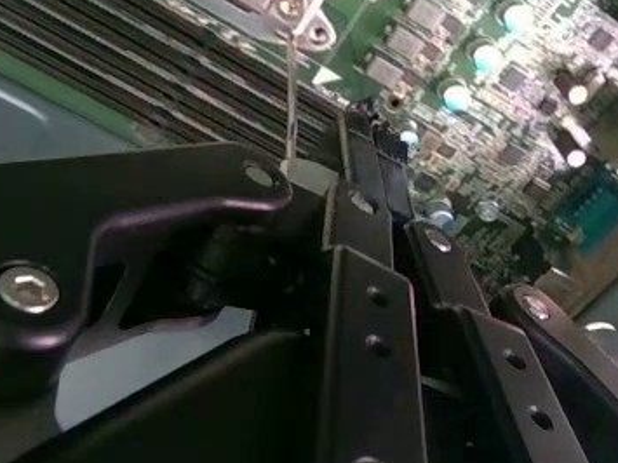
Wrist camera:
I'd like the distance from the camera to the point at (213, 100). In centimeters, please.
Around 21.5 cm.
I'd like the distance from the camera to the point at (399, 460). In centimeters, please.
Around 6.9 cm.
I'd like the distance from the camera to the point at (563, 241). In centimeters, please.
Around 24.1 cm.
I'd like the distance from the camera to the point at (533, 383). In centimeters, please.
Around 9.1 cm.
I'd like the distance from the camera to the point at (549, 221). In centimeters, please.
Around 24.0 cm.
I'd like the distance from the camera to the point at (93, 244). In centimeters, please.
Around 8.1 cm.
